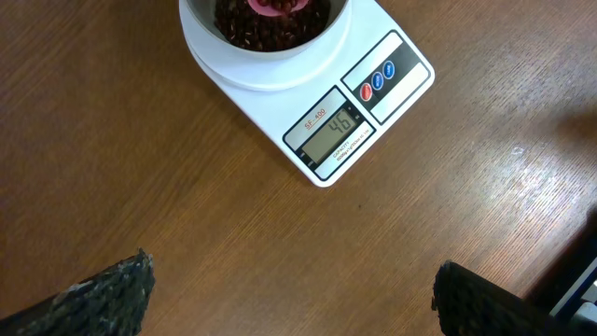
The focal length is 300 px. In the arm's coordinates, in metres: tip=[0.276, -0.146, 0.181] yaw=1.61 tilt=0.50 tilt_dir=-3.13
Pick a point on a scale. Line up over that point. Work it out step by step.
Scale: at (324, 98)
Where the gripper would land: (295, 212)
Error right in the image ≈ 0.024 m
Error up in the image ≈ 0.103 m
Image right, in the arm's axes = (cos(yaw), sin(yaw)) = (cos(1.61), sin(1.61)) = (-0.039, 0.999)
Image up, in the arm's axes = (-sin(yaw), cos(yaw)) = (-0.999, -0.039)
Move = error right × image right + error up × image up = 0.024 × (-0.039, 0.999) + 0.103 × (-0.999, -0.039) = (-0.104, 0.020) m
Goal = tip + move = (0.276, -0.146) + (-0.104, 0.020) = (0.172, -0.126) m
Distance to move = √((-0.104)² + 0.020²) = 0.106 m
Lined up to begin with (within 0.02 m)? 0.106 ≥ 0.02, so no
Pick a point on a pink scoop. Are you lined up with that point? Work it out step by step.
Pink scoop: at (276, 13)
Where the gripper would land: (295, 212)
Error right in the image ≈ -0.014 m
Error up in the image ≈ 0.143 m
Image right, in the arm's axes = (cos(yaw), sin(yaw)) = (cos(1.61), sin(1.61)) = (-0.039, 0.999)
Image up, in the arm's axes = (-sin(yaw), cos(yaw)) = (-0.999, -0.039)
Move = error right × image right + error up × image up = -0.014 × (-0.039, 0.999) + 0.143 × (-0.999, -0.039) = (-0.142, -0.020) m
Goal = tip + move = (0.276, -0.146) + (-0.142, -0.020) = (0.134, -0.166) m
Distance to move = √((-0.142)² + (-0.020)²) = 0.143 m
Lined up (within 0.02 m)? 0.143 ≥ 0.02, so no
